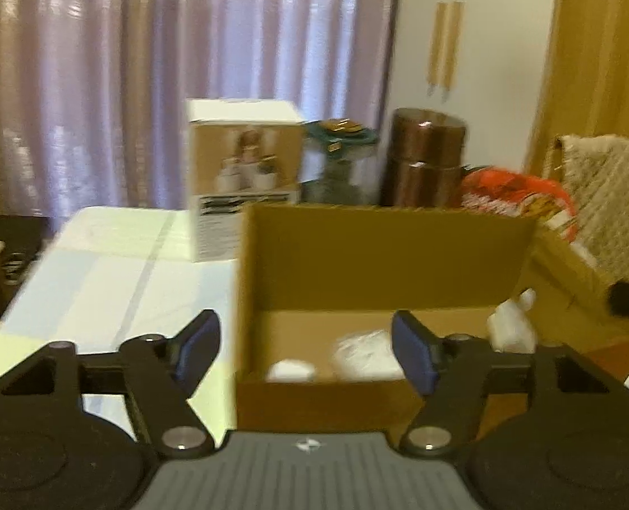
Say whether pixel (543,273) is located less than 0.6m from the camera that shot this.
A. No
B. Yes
B
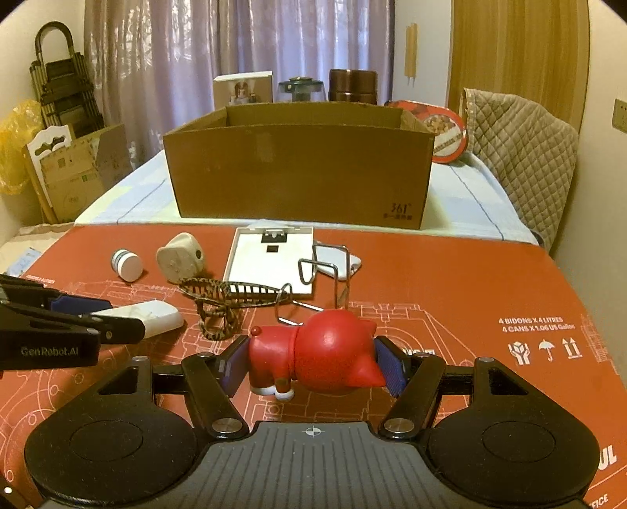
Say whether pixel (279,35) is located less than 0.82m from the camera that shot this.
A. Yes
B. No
B
